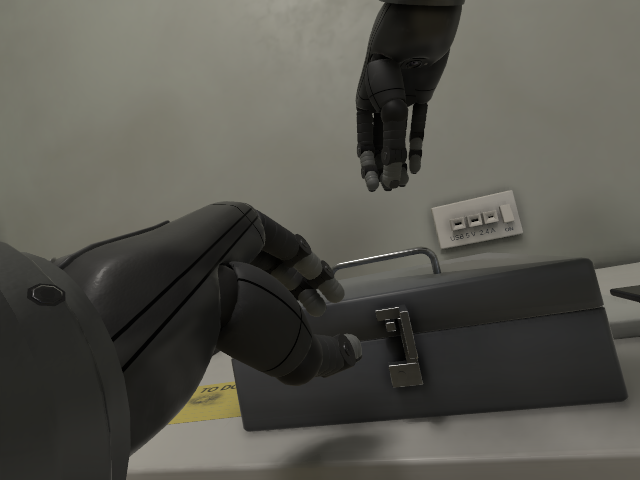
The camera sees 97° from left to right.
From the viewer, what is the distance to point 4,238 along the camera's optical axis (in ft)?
2.872

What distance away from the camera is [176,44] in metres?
0.742

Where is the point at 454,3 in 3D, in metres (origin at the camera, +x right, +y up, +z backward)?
(0.079, 0.140, -0.167)

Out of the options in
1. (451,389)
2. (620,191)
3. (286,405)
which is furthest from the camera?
(620,191)

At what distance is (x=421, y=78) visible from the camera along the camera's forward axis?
22.1cm

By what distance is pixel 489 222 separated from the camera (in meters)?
0.538

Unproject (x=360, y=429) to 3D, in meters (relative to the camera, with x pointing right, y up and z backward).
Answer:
(0.027, -0.126, -0.189)

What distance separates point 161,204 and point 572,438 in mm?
832

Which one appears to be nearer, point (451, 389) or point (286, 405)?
point (451, 389)

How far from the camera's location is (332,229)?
63.7cm

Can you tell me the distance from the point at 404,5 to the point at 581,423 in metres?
0.260

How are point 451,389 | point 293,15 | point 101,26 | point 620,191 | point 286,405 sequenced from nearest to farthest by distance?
point 451,389 → point 286,405 → point 620,191 → point 293,15 → point 101,26

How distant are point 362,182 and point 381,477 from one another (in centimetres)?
53.6

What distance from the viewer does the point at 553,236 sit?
21.15 inches

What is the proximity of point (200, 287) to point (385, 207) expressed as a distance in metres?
0.577

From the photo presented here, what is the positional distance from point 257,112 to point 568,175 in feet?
2.175

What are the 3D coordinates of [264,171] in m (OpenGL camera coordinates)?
(-0.133, 0.164, -0.678)

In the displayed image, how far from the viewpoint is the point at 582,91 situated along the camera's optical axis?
1.742 feet

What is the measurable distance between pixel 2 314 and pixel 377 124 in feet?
0.886

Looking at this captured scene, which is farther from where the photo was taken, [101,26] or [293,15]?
[101,26]

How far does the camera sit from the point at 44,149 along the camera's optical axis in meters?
0.844

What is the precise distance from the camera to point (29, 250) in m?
0.850

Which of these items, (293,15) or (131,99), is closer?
(293,15)
